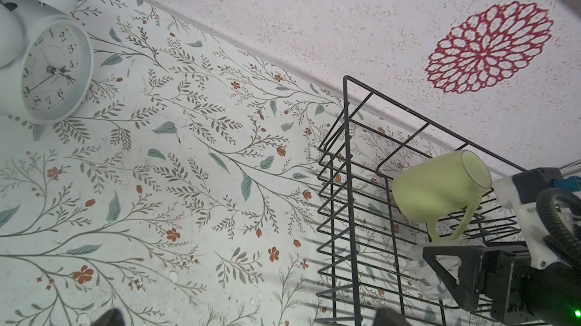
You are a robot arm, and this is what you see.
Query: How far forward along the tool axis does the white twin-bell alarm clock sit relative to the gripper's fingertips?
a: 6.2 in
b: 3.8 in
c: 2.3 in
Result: a
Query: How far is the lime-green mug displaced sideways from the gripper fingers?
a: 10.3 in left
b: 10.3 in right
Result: b
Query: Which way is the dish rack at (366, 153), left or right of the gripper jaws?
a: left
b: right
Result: b
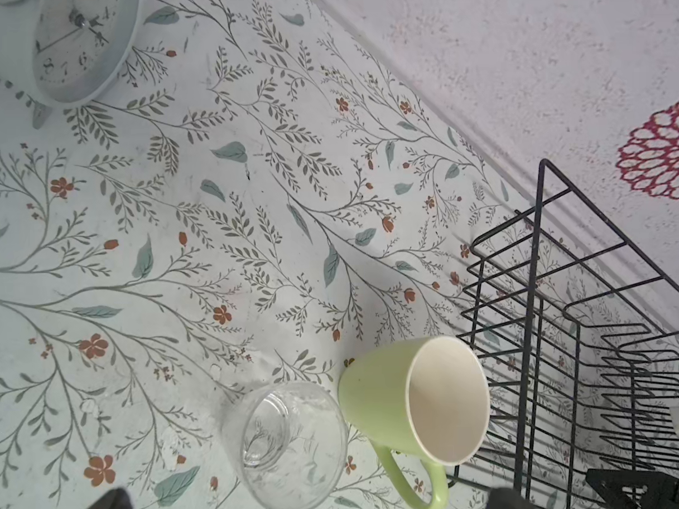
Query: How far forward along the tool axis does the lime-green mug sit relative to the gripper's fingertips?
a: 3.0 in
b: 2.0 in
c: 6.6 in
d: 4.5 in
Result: c
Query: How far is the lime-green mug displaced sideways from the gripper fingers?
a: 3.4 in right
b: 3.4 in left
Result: a
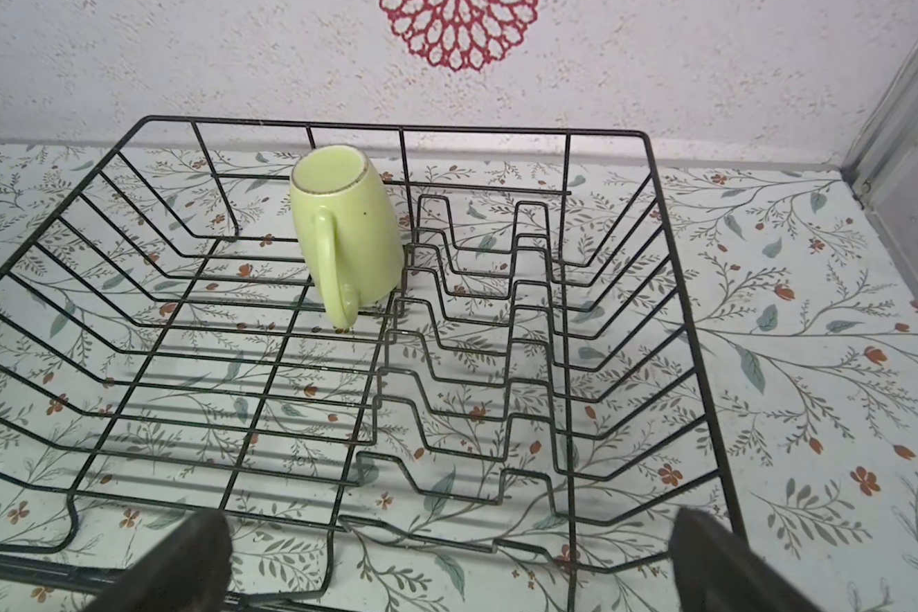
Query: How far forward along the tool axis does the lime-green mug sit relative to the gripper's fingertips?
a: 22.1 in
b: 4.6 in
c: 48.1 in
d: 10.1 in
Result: d
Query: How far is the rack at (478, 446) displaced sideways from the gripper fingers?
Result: 0.7 in right
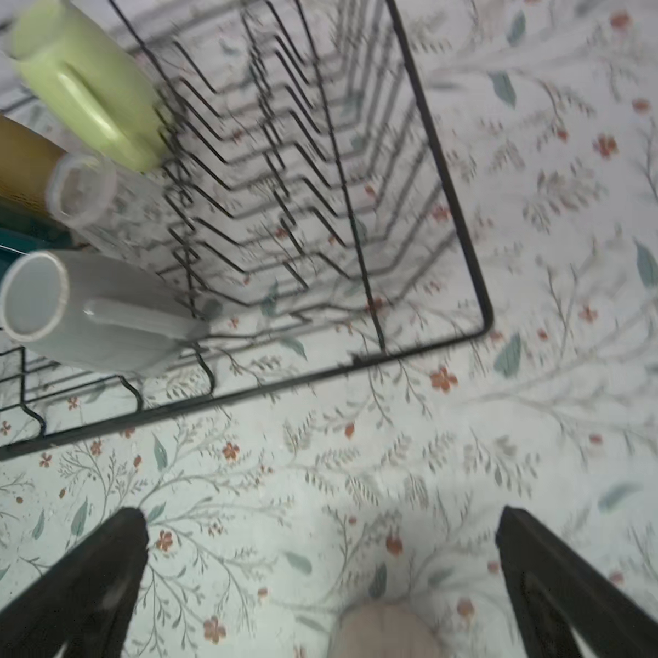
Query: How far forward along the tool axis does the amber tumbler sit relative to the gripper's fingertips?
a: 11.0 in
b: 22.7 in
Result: a
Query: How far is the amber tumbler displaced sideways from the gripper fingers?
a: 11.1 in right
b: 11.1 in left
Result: b
